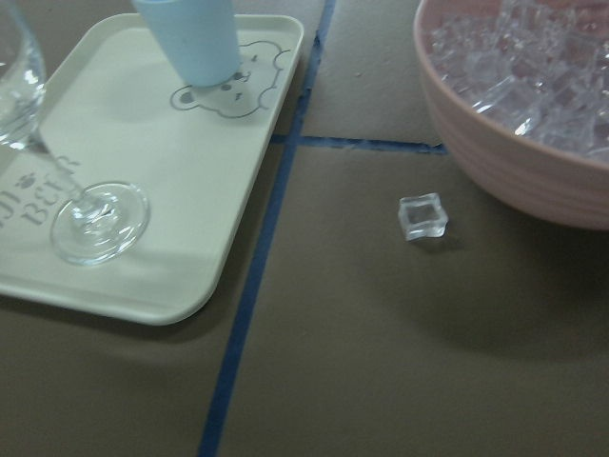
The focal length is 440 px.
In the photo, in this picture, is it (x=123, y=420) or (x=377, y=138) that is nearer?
(x=123, y=420)

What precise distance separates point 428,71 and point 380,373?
15.5 centimetres

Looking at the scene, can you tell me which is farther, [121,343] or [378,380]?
[121,343]

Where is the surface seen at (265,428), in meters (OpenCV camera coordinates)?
(-0.020, 0.101, 0.227)

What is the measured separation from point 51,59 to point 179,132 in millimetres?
199

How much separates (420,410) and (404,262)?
3.35 inches

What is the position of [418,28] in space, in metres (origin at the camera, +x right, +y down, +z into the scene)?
(0.062, -0.111, 0.242)

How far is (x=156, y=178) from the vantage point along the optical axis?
0.332m

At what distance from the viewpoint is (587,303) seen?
241 mm

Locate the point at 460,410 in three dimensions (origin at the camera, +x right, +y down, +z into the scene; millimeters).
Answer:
(77, 89, 220)

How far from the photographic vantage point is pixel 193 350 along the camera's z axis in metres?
0.255

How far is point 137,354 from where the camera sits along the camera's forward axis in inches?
10.15

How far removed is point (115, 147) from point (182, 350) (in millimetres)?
189

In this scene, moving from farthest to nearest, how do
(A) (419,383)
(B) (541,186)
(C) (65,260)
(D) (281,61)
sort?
(D) (281,61) → (C) (65,260) → (A) (419,383) → (B) (541,186)

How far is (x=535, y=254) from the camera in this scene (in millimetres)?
261

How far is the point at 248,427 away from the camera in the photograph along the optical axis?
22.8 centimetres

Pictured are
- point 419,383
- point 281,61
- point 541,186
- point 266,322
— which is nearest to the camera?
point 541,186

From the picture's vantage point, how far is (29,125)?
0.230m

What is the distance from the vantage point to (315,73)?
1.244ft

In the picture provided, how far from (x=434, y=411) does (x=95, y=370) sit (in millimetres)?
189

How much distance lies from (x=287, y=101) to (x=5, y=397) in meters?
0.280

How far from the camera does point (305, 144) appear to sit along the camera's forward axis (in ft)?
1.095

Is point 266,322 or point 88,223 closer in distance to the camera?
point 266,322
